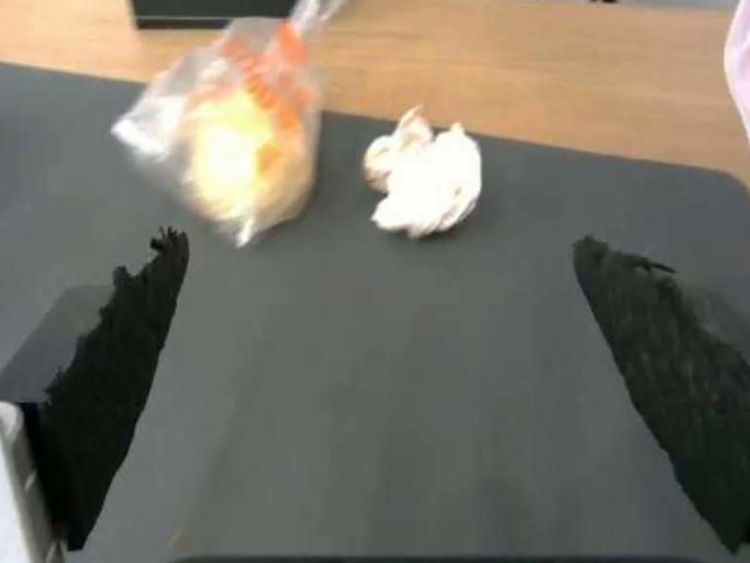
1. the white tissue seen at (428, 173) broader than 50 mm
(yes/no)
yes
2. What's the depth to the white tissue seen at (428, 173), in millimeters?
~266 mm
